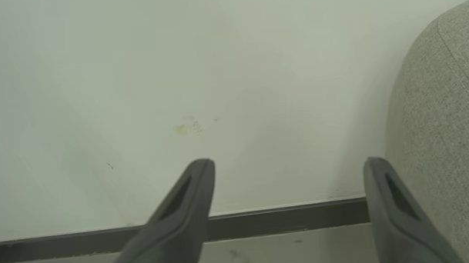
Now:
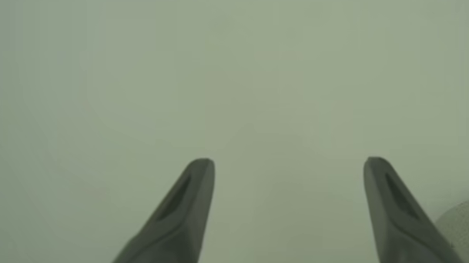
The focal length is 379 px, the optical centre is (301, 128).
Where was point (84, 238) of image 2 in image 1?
out of view
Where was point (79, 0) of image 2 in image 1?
out of view
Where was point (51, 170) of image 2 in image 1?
out of view
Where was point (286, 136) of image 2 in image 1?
out of view
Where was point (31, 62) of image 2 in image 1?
out of view
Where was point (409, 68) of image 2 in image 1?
out of view
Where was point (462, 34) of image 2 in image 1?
out of view
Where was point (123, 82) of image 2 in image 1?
out of view
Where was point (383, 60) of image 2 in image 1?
out of view
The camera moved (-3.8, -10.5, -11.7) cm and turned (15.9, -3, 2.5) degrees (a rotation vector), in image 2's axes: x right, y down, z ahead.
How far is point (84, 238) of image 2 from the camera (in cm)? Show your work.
In image 1: out of view, so can't triangulate
Depth by eye ≈ 53.4 cm
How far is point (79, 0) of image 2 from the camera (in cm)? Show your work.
In image 1: out of view, so can't triangulate
Depth by eye ≈ 41.8 cm
